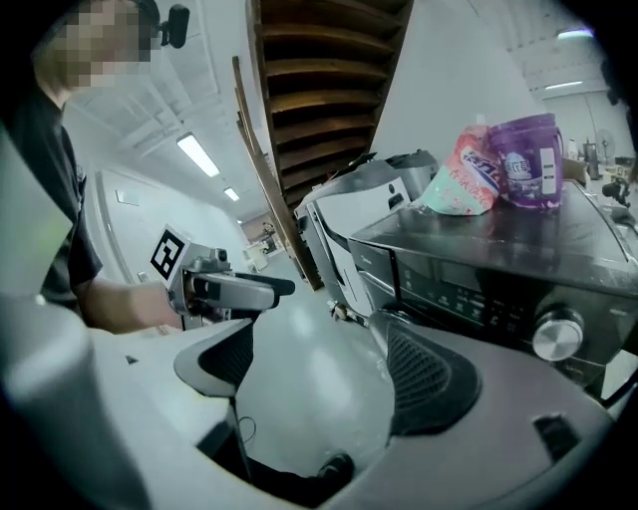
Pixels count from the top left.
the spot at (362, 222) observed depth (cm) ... 66.5
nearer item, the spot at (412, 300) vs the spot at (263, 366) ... spot at (412, 300)
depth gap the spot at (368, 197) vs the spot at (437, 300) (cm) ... 42.3
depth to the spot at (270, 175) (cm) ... 154.7
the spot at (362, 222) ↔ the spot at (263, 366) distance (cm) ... 139.1
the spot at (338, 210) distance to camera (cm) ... 69.9
